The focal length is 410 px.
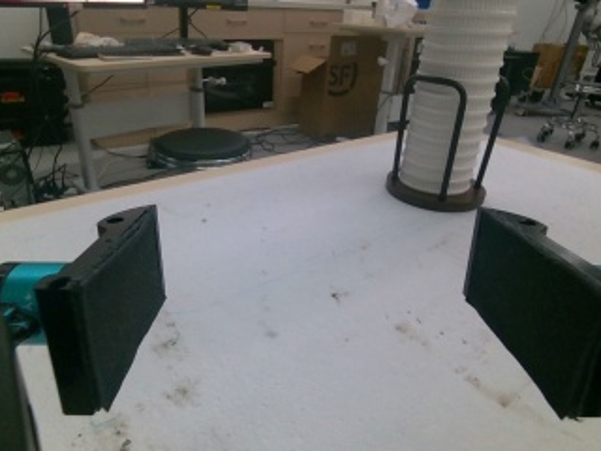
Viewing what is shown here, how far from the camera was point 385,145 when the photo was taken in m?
0.633

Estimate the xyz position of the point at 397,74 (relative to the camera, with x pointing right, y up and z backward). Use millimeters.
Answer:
(593, 933, -2545)

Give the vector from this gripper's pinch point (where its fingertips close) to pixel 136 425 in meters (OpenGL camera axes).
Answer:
(-0.084, -0.091, -0.082)

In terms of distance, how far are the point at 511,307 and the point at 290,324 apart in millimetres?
193

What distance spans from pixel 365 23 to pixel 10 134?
2.006m

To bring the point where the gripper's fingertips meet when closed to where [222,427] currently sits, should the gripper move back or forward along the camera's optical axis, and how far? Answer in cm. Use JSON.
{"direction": "forward", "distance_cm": 8.5}

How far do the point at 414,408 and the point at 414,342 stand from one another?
0.050 meters

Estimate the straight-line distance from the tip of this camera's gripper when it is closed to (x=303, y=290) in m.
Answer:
0.191

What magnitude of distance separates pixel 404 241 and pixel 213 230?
0.174 m

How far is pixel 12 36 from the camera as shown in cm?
239.8

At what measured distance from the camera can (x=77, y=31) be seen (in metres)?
2.088

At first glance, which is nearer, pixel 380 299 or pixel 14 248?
pixel 380 299

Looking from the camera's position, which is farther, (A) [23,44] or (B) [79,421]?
(A) [23,44]

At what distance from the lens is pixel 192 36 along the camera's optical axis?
249.0 centimetres

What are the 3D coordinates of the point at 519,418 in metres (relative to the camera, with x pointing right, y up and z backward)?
(0.113, -0.100, -0.216)

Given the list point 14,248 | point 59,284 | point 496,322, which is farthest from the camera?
point 14,248

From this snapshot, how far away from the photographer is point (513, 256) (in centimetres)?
8.7

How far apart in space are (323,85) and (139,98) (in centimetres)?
127.1

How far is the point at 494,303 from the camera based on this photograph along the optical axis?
0.308 ft

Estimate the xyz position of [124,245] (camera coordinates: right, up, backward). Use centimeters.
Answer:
(-3.5, -0.4, -7.9)

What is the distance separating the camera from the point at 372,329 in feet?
0.879

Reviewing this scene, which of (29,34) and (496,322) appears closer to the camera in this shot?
(496,322)

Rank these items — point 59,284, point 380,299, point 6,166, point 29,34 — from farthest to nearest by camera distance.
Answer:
1. point 29,34
2. point 6,166
3. point 380,299
4. point 59,284

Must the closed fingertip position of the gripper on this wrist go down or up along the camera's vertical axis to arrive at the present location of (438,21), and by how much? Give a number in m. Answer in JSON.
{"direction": "up", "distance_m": 0.197}

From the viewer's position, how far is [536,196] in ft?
1.603

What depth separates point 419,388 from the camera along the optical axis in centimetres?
22.9

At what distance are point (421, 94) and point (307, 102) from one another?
2.594 meters
